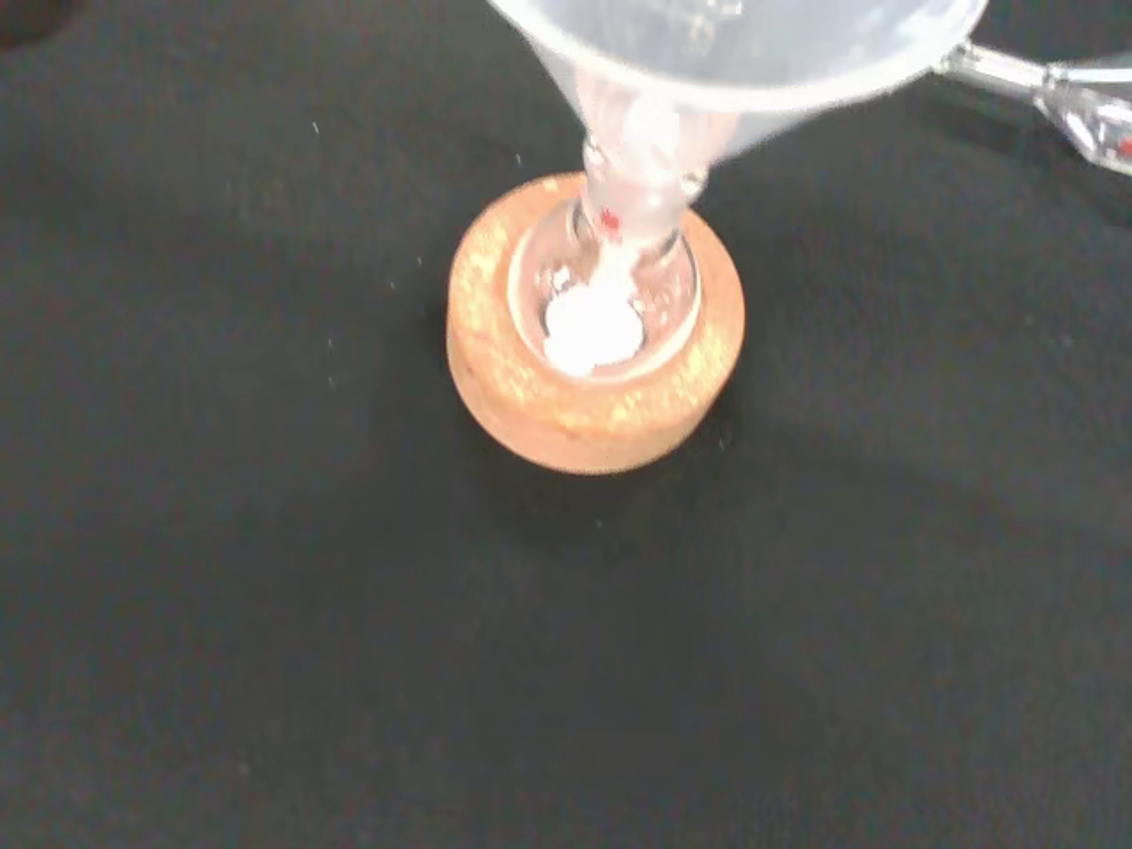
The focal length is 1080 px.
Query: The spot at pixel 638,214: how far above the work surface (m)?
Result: about 0.083 m
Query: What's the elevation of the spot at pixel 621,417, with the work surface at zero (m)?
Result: about 0.027 m
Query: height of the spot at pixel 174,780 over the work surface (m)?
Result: about 0.000 m
